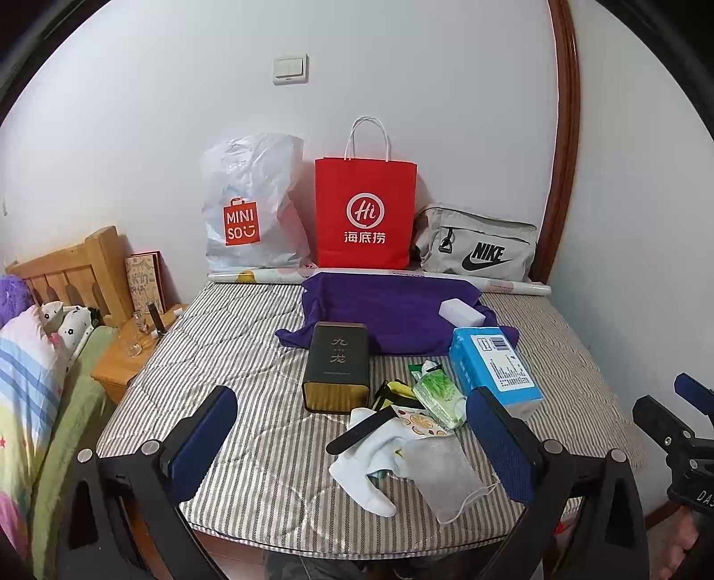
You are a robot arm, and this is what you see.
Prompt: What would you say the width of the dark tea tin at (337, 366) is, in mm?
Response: 77 mm.

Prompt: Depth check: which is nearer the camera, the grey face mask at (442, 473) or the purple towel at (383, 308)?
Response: The grey face mask.

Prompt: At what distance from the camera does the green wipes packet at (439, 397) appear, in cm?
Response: 30.5 cm.

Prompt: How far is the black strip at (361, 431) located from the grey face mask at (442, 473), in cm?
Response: 11.4 cm.

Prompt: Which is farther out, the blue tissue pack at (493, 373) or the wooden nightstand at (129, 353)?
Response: The wooden nightstand.

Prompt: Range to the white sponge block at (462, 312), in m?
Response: 0.486 m.

